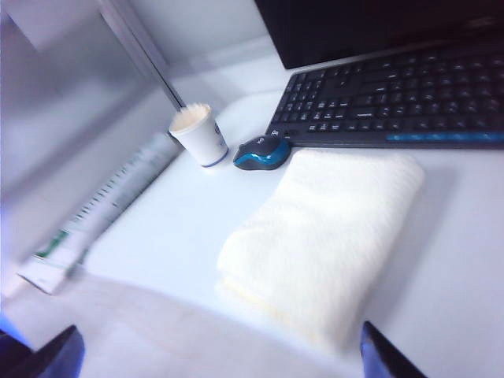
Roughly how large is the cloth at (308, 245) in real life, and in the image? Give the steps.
True span ≈ 19.8 cm
Edges: (271, 322), (352, 154)
Apparent span = √((352 − 271)² + (322 − 154)²) = 187 px
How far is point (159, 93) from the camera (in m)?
0.88
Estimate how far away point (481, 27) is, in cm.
37.3
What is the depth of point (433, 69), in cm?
42.7
